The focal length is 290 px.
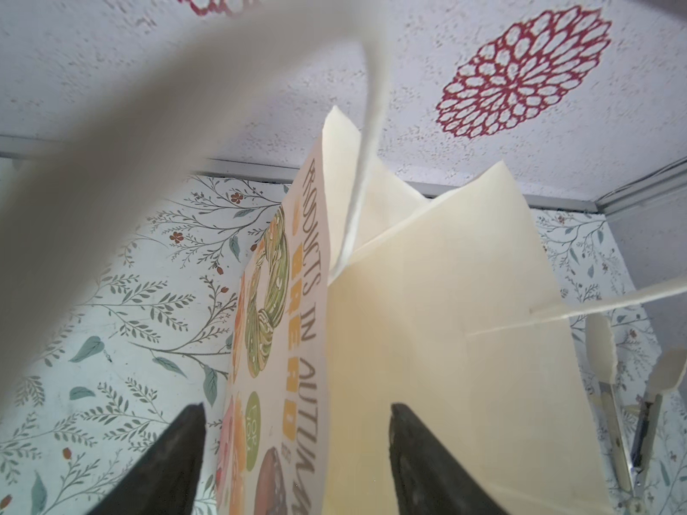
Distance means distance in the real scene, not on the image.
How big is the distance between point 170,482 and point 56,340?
312 millimetres

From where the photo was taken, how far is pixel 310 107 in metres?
0.36

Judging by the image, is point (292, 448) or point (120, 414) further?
point (120, 414)

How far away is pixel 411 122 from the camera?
16.56 inches

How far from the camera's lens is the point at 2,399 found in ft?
0.72

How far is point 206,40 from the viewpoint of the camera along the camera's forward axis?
261 mm

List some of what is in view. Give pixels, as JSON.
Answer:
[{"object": "blurred white cord handle", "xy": [87, 179]}]

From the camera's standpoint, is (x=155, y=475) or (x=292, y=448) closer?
(x=155, y=475)

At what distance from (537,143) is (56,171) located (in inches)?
27.01

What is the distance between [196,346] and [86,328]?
113mm

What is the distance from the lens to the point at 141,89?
0.29 meters

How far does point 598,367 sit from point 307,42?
0.62m

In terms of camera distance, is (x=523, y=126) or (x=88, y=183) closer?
(x=88, y=183)

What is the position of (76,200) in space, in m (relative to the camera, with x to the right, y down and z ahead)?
(-0.316, -0.063, 0.293)

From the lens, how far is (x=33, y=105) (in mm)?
272

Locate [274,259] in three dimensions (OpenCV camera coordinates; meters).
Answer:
(-0.048, 0.002, 0.188)

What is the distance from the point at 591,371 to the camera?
527 mm

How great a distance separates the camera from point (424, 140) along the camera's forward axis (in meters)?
0.46
